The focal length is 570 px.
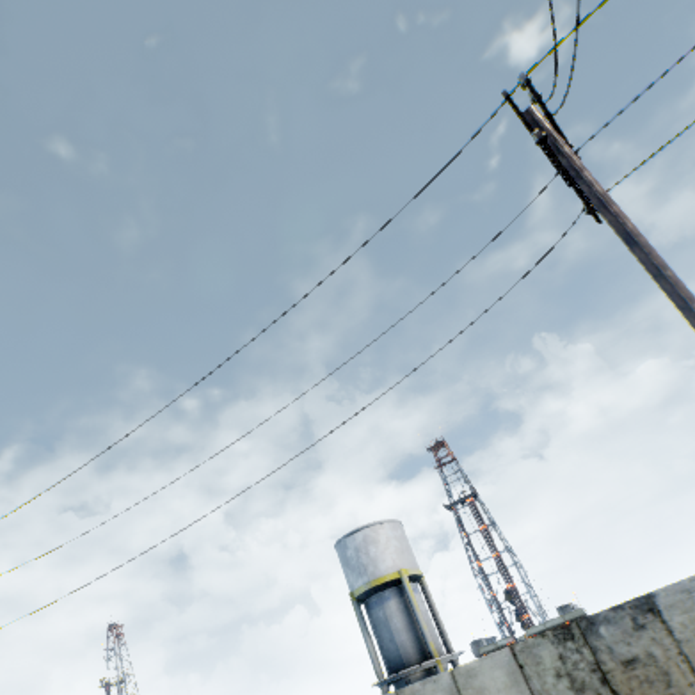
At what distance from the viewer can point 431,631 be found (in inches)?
1106

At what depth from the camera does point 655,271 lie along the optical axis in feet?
22.8

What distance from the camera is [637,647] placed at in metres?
8.94

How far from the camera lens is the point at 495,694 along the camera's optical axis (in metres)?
9.51

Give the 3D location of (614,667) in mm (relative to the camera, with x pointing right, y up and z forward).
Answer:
(4392, -5345, 8949)

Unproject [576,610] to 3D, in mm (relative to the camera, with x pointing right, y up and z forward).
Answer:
(26497, -30984, 63563)

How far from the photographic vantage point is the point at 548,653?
944 cm

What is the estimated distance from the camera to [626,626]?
29.9 feet

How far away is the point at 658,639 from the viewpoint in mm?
8866

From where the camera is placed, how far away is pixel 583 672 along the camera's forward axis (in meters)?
9.09

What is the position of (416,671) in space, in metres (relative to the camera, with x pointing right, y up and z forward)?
(3.36, -15.95, 26.01)

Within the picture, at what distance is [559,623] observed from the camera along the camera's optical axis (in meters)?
63.8
